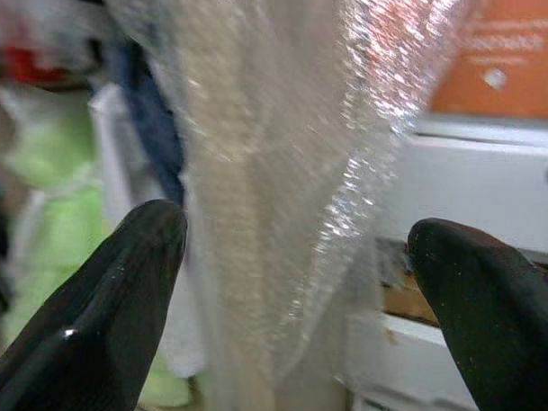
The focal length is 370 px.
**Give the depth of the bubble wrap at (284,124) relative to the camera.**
The bubble wrap at (284,124) sits about 25.0 centimetres away.

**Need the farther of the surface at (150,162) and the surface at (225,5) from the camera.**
The surface at (150,162) is more distant.

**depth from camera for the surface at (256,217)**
Around 25.6 centimetres.

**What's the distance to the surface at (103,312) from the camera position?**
Looks like 5.9 centimetres.

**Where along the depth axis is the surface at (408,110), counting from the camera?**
Roughly 29.8 centimetres from the viewpoint.

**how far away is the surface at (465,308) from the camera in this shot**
I'd say 7.7 centimetres.

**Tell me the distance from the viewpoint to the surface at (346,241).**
It's about 30.7 centimetres away.

